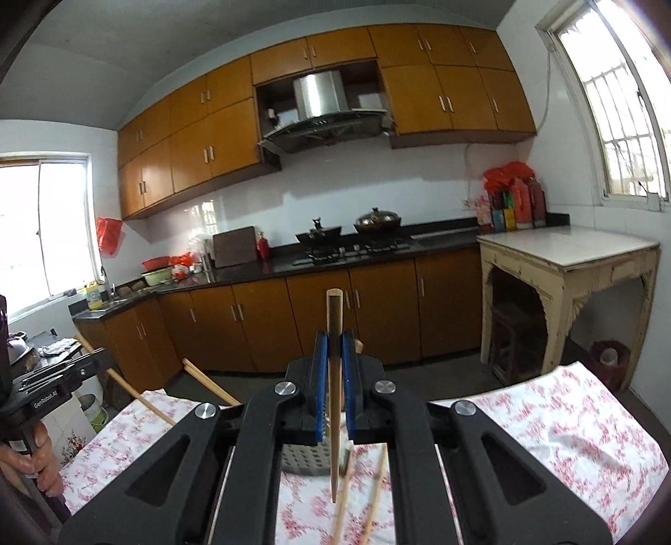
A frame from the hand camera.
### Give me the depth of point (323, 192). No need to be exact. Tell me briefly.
2.0 metres, roughly.

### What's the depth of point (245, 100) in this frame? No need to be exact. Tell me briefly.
It's 1.5 metres away.

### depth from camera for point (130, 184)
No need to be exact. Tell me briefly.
1.8 metres or so.

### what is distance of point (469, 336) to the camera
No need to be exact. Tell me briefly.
1.5 metres.

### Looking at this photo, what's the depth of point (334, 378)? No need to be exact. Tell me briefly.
It's roughly 0.1 metres from the lens.

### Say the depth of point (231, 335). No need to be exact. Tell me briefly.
The depth is 1.7 metres.

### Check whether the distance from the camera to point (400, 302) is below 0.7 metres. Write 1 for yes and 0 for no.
0

